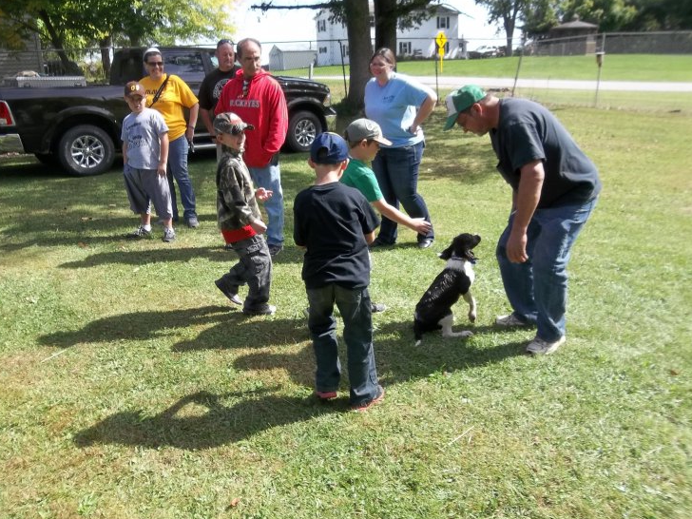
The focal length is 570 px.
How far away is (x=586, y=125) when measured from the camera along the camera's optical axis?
13.8 m

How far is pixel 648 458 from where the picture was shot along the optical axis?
109 inches

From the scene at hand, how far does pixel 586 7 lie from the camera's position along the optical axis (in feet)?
192

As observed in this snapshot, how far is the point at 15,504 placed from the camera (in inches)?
104

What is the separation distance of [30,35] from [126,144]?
13.6 metres

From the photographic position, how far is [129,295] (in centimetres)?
502

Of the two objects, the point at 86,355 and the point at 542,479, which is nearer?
the point at 542,479

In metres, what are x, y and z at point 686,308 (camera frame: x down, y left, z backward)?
(0.38, -2.62, -4.39)

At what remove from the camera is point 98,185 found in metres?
9.02

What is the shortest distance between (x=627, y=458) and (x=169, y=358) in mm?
2822

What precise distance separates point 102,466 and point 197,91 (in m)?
8.62

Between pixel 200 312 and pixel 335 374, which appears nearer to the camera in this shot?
pixel 335 374

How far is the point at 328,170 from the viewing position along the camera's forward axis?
9.82ft

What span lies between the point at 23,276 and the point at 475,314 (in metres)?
4.19

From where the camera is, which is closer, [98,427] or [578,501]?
[578,501]

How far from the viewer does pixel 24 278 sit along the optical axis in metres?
5.40

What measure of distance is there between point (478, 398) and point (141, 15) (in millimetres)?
16727

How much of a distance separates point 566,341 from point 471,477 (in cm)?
158

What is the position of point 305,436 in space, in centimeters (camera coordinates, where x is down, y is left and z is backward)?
(94, 21, -306)

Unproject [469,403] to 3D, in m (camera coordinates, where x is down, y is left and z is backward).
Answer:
(0.83, -0.71, -3.29)

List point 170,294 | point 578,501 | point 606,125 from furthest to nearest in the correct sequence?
point 606,125 > point 170,294 > point 578,501

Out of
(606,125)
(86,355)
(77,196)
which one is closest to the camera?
(86,355)

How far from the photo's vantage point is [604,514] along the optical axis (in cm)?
245
